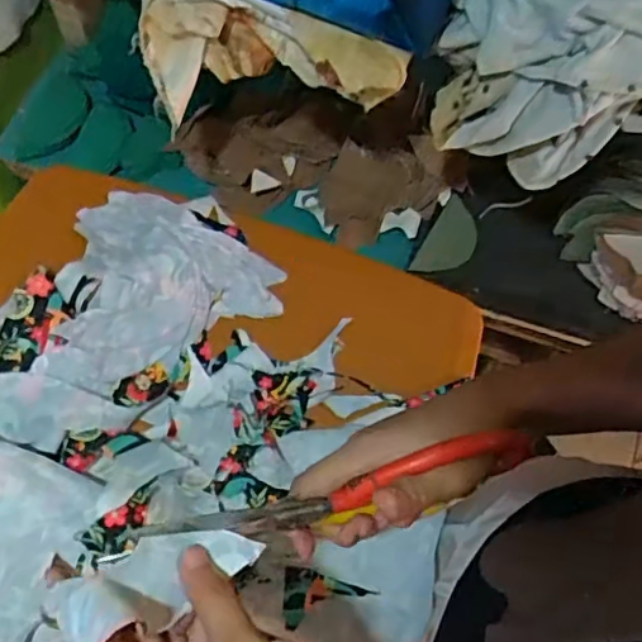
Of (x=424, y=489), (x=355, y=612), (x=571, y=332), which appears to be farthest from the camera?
(x=571, y=332)

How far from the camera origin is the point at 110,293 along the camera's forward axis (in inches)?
24.75

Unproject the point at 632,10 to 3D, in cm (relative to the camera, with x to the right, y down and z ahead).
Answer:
(21.8, -21.7, 49.9)

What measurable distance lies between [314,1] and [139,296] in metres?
0.285

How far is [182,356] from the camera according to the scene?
61.9cm

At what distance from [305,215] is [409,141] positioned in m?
0.142

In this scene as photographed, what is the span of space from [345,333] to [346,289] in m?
0.041

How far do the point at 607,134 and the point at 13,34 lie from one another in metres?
0.713

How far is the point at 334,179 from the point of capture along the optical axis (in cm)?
81.6

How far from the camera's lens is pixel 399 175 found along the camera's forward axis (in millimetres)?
797

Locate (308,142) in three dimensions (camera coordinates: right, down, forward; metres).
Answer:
(-0.015, -0.210, 0.831)

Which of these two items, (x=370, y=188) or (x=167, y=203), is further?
(x=370, y=188)

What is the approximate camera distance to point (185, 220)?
2.182ft

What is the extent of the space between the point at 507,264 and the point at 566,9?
307 millimetres

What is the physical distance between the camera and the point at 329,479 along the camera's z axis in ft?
1.189

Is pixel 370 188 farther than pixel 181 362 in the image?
Yes

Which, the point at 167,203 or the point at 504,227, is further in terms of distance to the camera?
the point at 504,227

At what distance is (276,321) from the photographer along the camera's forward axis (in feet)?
2.104

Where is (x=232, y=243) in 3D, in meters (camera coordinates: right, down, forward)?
(-0.084, -0.073, 0.668)

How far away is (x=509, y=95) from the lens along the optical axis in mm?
568

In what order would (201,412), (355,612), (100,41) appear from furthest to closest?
(100,41) → (201,412) → (355,612)

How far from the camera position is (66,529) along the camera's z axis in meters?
0.536

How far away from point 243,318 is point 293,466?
0.485 ft
